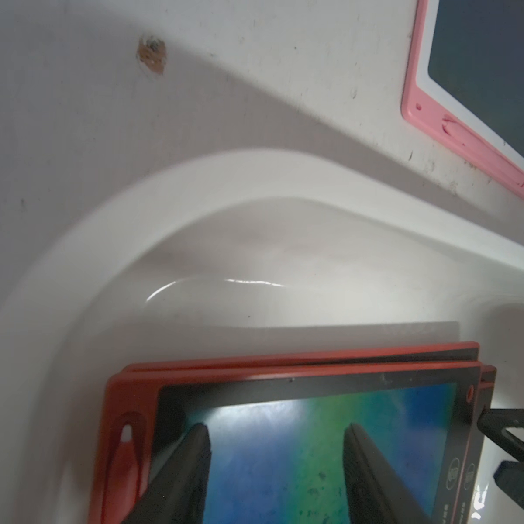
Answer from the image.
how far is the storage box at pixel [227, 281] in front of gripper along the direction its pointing Around 48mm to go.
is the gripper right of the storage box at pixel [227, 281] Yes.
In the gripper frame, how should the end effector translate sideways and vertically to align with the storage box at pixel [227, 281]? It's 12mm left and 30mm up in the gripper's frame.
